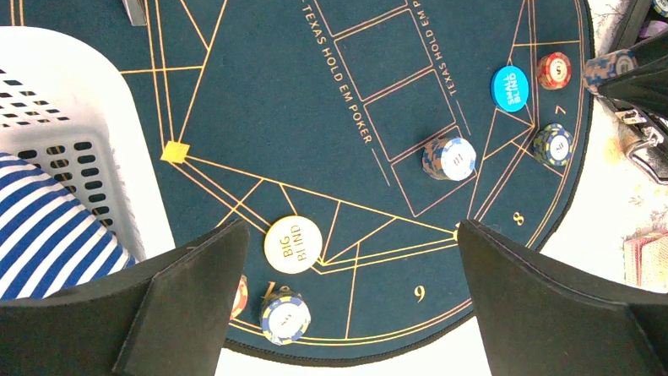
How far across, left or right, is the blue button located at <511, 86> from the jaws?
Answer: 16.9 centimeters right
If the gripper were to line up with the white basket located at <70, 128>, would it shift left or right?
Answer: left
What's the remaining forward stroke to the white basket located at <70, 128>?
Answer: approx. 10.2 centimeters
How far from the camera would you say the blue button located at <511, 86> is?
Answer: approx. 40.0 centimeters
